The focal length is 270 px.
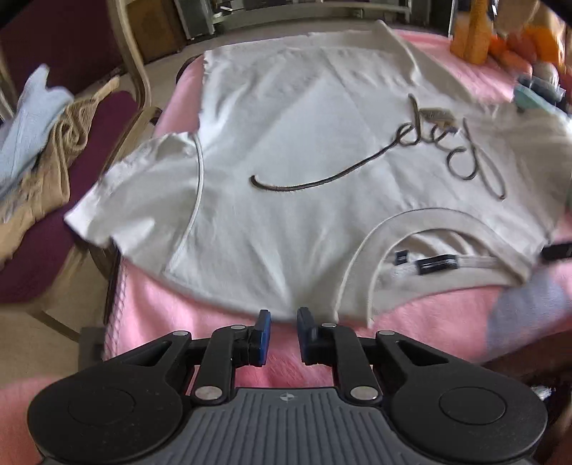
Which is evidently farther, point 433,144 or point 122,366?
point 433,144

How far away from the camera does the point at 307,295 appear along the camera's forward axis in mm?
171

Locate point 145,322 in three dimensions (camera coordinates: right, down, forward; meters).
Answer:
(-0.111, 0.053, 0.181)

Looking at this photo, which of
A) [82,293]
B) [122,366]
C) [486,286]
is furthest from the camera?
[82,293]

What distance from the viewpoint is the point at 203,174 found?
0.233 meters

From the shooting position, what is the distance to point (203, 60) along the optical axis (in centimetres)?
39.7

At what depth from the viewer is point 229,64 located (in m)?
0.373

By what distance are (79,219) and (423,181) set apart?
331 millimetres

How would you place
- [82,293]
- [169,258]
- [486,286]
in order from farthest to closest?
[82,293] > [169,258] > [486,286]

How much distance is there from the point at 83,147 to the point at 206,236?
0.655ft

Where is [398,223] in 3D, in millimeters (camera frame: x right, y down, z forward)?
(82, -22, 187)

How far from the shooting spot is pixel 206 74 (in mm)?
361

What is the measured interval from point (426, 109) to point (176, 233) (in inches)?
11.92

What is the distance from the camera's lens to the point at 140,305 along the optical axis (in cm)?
18.7

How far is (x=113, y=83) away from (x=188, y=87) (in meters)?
0.149

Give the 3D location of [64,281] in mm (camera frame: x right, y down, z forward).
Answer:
(-235, 29, 205)

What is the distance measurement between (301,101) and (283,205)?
160mm

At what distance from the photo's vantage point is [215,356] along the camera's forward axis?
7.8cm

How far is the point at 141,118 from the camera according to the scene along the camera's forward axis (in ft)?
1.080

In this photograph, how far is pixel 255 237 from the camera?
19.7 cm

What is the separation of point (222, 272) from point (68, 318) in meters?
0.756

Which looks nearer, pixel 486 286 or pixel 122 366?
pixel 122 366

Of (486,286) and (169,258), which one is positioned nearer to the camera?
(486,286)
